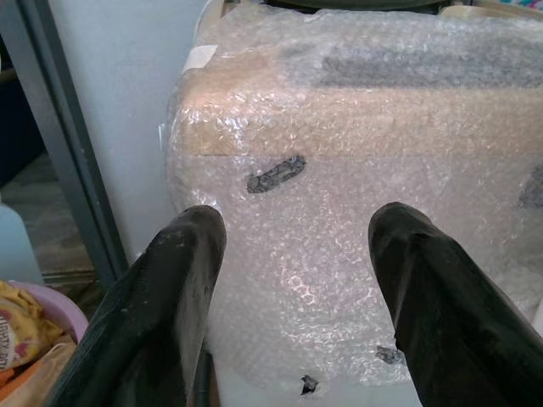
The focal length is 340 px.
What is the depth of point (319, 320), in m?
0.373
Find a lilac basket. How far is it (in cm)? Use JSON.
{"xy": [58, 309], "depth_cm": 41.4}
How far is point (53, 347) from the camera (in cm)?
36.3
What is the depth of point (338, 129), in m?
0.290
